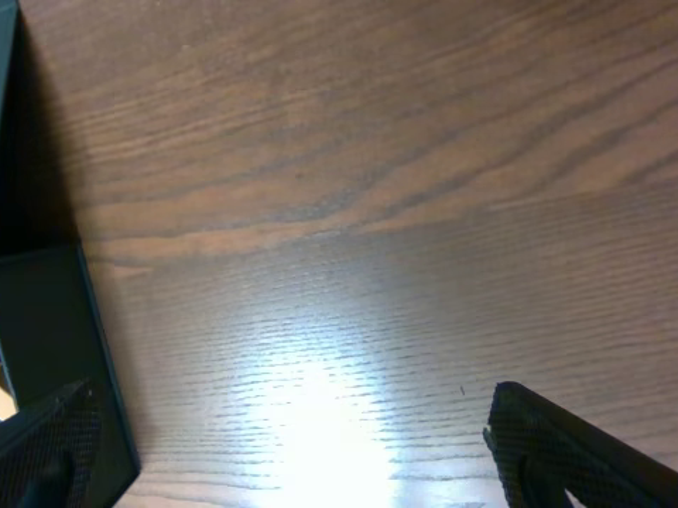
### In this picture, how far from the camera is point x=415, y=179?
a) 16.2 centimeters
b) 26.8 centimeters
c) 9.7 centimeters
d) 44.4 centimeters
b)

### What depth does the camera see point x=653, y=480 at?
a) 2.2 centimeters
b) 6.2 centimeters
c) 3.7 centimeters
b)

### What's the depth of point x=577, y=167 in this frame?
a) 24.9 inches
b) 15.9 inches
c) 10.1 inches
c)

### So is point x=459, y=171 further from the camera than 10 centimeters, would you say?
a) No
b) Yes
b)

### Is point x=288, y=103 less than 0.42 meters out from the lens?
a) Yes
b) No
a)

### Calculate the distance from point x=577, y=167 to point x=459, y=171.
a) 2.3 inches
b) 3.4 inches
a)

